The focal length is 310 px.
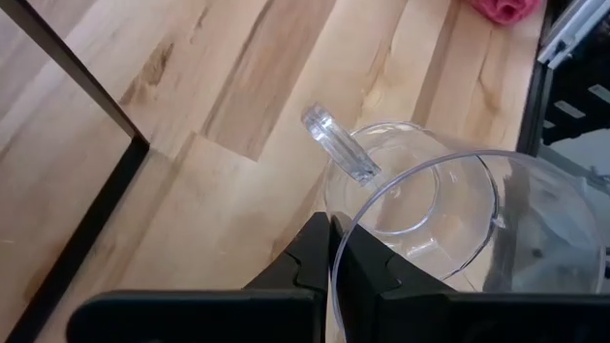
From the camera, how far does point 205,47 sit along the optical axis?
0.201m

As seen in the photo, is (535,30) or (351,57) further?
(535,30)

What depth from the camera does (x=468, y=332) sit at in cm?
3.6

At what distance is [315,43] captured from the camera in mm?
223

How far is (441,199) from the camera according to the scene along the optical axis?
14.1 cm

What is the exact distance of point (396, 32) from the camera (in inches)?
9.59

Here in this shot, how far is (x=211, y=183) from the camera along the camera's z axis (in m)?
0.184

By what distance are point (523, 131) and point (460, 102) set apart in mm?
61

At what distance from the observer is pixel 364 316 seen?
0.219ft

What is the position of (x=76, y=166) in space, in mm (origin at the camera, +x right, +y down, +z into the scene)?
(-123, -3, 168)

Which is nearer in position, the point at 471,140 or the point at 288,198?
the point at 288,198

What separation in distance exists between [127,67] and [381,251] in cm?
18.6

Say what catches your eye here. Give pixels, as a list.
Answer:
- handle [341,143]

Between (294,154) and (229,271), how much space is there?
0.263 ft

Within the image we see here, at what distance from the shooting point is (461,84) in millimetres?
249

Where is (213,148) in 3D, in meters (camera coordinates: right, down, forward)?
(-0.055, -0.014, 0.189)

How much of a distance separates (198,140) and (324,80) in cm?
9.4

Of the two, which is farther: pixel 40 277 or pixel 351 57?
pixel 351 57
